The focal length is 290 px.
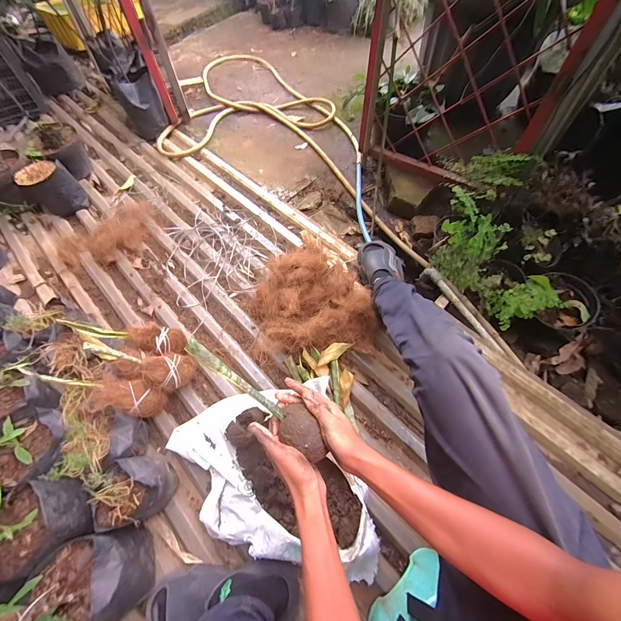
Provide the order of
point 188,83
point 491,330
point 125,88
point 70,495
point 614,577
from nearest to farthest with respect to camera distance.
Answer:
point 614,577, point 70,495, point 491,330, point 125,88, point 188,83

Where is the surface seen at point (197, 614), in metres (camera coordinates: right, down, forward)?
(-0.198, 0.531, 0.509)

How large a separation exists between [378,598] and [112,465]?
0.596 m

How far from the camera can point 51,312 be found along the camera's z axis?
80.8 cm

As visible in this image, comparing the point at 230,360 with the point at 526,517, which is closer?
the point at 526,517

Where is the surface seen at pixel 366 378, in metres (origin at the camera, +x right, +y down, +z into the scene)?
(0.152, 0.186, 0.797)

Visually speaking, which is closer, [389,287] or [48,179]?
[389,287]

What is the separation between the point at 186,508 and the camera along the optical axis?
0.666m

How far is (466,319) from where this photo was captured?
0.869 meters

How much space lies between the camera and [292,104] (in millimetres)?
1504

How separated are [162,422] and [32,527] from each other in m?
0.277

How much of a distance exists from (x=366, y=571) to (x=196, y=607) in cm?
31.9

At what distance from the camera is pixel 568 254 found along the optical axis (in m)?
0.905

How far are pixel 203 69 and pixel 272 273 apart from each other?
1.768 meters

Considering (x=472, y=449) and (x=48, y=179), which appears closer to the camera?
(x=472, y=449)

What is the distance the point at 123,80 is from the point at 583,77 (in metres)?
1.647

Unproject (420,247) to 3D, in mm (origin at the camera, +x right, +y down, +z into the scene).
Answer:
(379, -219, 1009)

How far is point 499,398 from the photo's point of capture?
1.258 ft

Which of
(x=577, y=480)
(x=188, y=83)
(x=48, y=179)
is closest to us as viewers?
(x=577, y=480)

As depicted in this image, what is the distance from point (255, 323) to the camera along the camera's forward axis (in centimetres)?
88.3

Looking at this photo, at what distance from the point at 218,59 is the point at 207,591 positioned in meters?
2.523

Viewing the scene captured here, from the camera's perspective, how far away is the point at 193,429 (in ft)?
2.309

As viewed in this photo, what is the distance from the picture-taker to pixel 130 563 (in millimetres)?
549
